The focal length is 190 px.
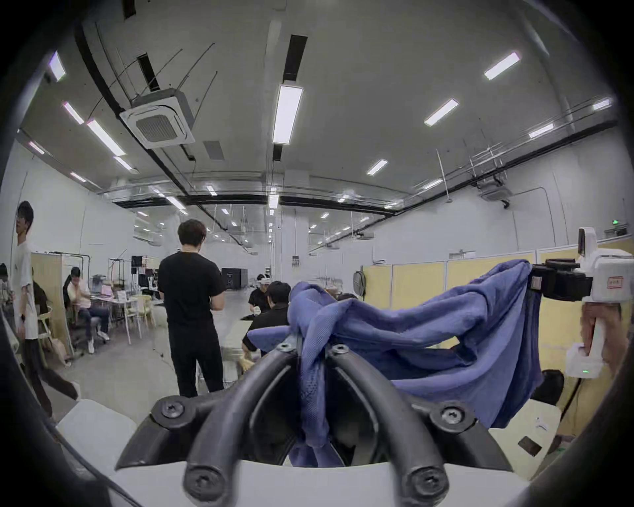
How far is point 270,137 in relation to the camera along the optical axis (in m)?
4.725

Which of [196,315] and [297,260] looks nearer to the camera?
[196,315]

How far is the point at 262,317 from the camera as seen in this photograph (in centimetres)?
128.4

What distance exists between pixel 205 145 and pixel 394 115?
567.5 centimetres

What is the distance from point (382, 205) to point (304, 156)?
3.917 meters

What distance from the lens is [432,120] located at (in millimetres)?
3641

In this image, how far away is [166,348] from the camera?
84.93 inches

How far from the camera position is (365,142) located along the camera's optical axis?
514.1 centimetres

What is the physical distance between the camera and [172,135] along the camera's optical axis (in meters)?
1.879

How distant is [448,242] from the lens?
5205 mm

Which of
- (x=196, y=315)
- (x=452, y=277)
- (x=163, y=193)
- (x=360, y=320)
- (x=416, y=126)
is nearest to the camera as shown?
(x=360, y=320)

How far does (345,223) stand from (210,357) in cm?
810.3

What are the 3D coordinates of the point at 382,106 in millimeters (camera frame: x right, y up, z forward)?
(1655, 3753, 3590)

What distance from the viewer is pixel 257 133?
450.0cm

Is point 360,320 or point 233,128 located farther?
point 233,128

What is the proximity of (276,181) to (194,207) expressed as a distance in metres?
3.376

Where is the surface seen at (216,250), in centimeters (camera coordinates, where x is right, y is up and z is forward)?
(-435.4, 19.8, 741.4)

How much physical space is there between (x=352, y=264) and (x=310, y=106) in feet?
13.126

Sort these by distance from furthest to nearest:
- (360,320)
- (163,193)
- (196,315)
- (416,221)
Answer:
(416,221) → (163,193) → (196,315) → (360,320)

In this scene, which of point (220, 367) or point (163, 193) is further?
point (163, 193)

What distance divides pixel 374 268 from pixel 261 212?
5819 mm

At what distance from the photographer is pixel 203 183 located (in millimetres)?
5460

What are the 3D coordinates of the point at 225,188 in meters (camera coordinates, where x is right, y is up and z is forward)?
(-3.205, 2.307, 5.781)
